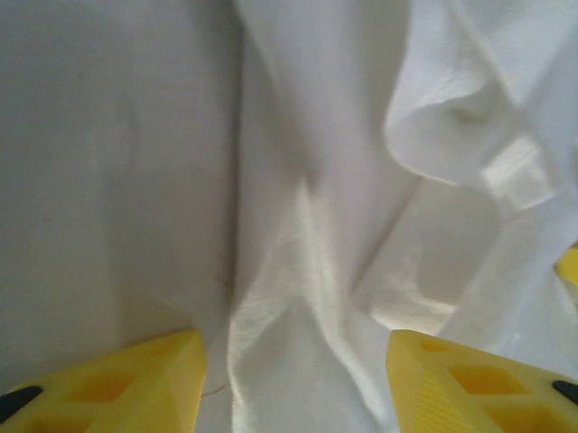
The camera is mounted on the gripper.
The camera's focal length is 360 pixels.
Query: wrist view, fingers at the inside-out t-shirt at 316,135, up or down?
Options: up | down
Result: up
Query: How far does the TCP still need to travel forward to reach the level of the inside-out t-shirt at 316,135?
Result: 1.8 cm
Query: What left-right shift would put the TCP in line with the inside-out t-shirt at 316,135?
Result: right by 0.5 cm
